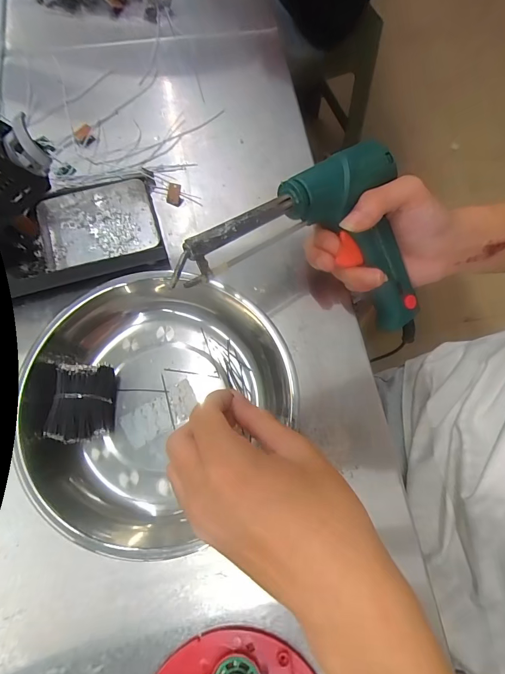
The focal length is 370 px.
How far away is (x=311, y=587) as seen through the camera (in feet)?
0.550

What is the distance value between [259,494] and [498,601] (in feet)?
0.938

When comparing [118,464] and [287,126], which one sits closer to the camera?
[118,464]

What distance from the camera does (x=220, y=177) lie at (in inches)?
13.99

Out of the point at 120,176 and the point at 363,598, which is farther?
the point at 120,176

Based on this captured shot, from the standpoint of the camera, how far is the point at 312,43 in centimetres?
74.1

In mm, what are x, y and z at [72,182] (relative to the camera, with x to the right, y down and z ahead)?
(-167, -143, 346)

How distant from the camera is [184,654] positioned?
239mm

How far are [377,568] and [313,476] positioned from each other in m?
0.047

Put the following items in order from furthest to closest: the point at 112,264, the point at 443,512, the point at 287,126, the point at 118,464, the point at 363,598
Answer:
the point at 287,126 > the point at 443,512 > the point at 112,264 > the point at 118,464 > the point at 363,598

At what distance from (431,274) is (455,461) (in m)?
0.171

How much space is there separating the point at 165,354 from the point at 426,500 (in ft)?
0.889

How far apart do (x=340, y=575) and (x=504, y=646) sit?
270mm

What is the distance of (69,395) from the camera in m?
0.257

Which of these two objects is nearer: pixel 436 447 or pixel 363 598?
pixel 363 598

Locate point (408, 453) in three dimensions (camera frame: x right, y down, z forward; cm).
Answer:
(15.5, 11.6, 37.1)

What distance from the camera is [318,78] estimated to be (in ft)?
2.831

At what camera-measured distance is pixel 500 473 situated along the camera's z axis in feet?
0.946

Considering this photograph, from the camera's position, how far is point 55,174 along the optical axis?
34.6 centimetres

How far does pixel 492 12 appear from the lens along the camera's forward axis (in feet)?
4.097

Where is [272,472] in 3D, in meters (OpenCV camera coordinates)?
(0.010, 0.064, 0.177)

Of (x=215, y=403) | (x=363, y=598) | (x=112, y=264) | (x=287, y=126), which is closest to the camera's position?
(x=363, y=598)

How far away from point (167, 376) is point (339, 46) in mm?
833
